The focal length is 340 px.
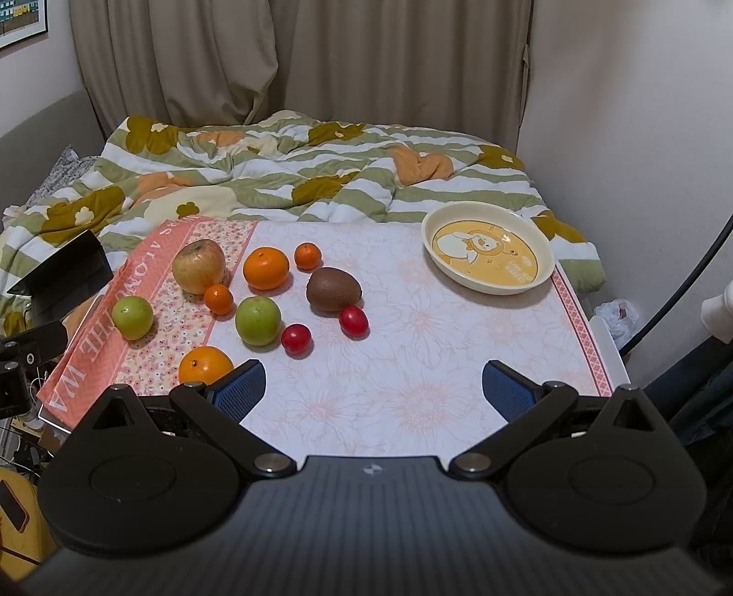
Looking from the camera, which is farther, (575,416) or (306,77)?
(306,77)

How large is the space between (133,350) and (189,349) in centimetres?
8.2

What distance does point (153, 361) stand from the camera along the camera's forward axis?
0.333 metres

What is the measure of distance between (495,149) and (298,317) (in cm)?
115.5

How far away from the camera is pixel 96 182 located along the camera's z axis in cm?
88.8

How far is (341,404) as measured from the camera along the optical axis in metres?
0.318

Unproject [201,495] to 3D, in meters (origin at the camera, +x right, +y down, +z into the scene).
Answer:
(-0.028, 0.035, 0.044)

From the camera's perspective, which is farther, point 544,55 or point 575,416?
point 544,55

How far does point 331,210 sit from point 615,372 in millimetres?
677

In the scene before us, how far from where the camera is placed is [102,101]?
112.7 centimetres

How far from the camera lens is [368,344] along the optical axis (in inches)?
14.57

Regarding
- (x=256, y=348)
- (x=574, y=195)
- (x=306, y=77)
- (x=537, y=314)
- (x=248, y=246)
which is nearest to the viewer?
(x=256, y=348)

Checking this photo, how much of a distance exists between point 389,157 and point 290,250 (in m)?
0.672

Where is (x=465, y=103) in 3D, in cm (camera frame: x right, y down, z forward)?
(45.1, -85.0, 143.5)

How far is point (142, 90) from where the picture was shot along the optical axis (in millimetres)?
1173

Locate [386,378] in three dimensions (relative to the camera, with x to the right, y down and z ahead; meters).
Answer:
(0.017, 0.098, 0.341)

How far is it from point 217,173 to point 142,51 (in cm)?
88.7

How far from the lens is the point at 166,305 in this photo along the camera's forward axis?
394 millimetres

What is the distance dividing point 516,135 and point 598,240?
733mm

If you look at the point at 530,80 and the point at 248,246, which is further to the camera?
the point at 530,80

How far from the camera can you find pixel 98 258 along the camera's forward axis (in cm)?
73.0

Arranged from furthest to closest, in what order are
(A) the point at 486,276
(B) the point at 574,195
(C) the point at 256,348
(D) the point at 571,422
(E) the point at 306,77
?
1. (E) the point at 306,77
2. (B) the point at 574,195
3. (A) the point at 486,276
4. (C) the point at 256,348
5. (D) the point at 571,422

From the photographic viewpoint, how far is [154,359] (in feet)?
1.099
